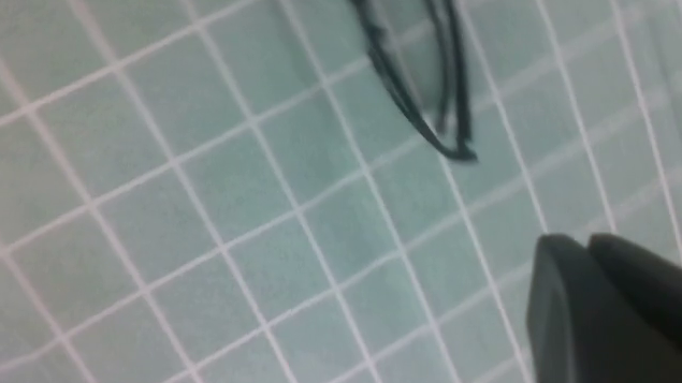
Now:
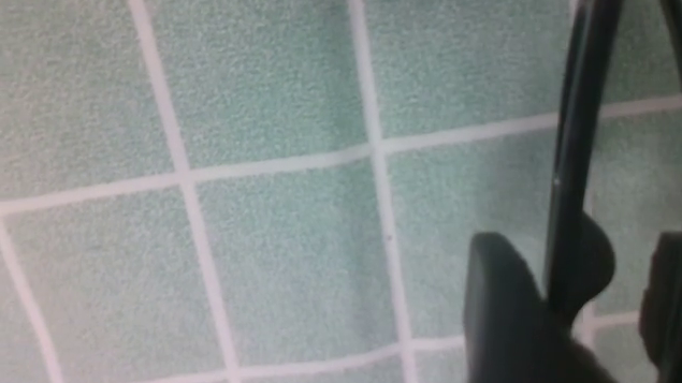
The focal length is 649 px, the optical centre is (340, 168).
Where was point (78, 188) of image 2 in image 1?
[158, 42]
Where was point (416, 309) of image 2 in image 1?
[325, 64]
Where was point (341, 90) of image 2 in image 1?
out of view
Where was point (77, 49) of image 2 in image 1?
out of view
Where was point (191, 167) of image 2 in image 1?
[207, 18]
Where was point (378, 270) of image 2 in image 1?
[303, 49]
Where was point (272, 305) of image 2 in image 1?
[260, 80]
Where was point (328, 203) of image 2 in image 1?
[271, 20]
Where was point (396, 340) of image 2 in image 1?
[321, 83]
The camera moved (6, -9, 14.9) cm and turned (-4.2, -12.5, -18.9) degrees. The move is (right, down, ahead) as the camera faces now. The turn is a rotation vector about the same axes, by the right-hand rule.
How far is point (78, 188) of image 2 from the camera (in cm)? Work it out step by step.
Match in image 1: (158, 42)
Lens distortion: small
Without the rotation = (158, 42) rotated by (4.2, 12.5, 18.9) degrees = (357, -32)
Disparity in x = 357 - 78 = 279 px
Pixels from centre = 357 - 340 = 17 px
Depth = (focal length × move right - pixels from centre × move ahead) / disparity = (649 × 6 - 17 × 14.9) / 279 = (3894 - 253.3) / 279 = 3640.7 / 279 = 13.0 cm
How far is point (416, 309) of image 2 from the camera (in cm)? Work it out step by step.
Match in image 1: (325, 64)
Lens distortion: small
Without the rotation = (325, 64) rotated by (4.2, 12.5, 18.9) degrees = (511, 37)
Disparity in y = 37 - 309 = -272 px
Pixels from centre = 37 - 168 = -131 px
Depth = (focal length × move down - pixels from centre × move ahead) / disparity = (649 × (-9) - (-131) × 14.9) / (-272) = (-5841 - (-1951.9)) / (-272) = -3889.1 / (-272) = 14.3 cm
